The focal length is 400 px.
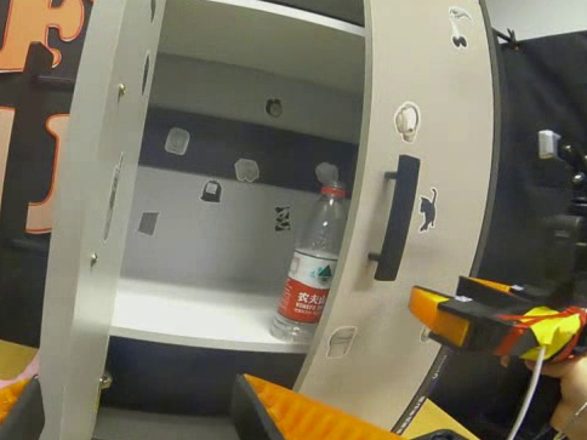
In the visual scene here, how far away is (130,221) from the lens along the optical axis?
0.640 meters

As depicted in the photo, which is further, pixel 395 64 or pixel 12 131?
pixel 12 131

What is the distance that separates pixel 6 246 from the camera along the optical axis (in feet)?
2.321

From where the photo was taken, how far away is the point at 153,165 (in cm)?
64.2

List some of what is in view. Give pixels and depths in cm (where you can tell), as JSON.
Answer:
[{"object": "white shelf", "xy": [187, 319], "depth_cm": 48.7}, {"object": "clear water bottle", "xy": [311, 269]}]

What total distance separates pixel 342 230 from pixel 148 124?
40.2 cm

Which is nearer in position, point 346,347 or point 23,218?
point 346,347

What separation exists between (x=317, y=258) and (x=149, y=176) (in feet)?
1.175

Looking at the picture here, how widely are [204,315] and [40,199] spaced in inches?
20.10

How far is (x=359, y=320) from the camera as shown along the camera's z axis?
0.462 m

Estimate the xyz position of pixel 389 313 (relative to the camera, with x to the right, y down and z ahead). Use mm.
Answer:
(132, 132, 481)

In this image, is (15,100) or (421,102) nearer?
(421,102)

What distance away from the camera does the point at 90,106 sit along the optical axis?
13.8 cm

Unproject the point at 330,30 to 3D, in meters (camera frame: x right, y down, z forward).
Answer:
(0.072, -0.279, 0.471)

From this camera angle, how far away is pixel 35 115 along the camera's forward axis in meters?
0.672

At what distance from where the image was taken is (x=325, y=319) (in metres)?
0.446

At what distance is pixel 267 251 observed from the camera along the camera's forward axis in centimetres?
74.2

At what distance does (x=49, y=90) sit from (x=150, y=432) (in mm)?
791
